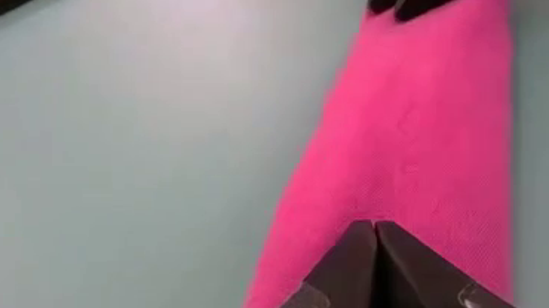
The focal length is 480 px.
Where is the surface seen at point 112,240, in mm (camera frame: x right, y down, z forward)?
(-64, 34, 197)

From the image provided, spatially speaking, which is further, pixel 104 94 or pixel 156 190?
pixel 104 94

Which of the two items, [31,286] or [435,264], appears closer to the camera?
[435,264]

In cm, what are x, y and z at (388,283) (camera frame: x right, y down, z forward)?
(2.0, 2.3, 8.4)

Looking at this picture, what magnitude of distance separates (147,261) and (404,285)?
0.13m

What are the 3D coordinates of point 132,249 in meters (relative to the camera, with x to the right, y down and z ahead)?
(-0.054, 0.037, 0.190)

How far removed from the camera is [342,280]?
74 millimetres

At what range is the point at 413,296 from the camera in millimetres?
70

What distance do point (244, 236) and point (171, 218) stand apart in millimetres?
36

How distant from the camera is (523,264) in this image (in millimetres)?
135

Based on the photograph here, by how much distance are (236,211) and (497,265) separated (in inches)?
3.88

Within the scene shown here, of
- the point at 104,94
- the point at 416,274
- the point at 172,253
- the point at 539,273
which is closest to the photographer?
the point at 416,274

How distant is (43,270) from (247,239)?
0.08 metres

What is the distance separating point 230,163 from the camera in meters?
0.21

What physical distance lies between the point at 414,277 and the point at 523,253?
83 mm

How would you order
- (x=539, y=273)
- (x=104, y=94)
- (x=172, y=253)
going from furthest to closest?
(x=104, y=94) > (x=172, y=253) > (x=539, y=273)

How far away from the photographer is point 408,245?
0.292 feet

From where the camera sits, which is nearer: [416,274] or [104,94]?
[416,274]

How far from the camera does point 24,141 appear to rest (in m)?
0.28

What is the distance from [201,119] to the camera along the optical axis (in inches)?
9.90

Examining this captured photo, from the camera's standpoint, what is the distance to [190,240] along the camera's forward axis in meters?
0.18

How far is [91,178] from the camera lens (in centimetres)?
23.6

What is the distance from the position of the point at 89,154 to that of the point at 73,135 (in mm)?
29
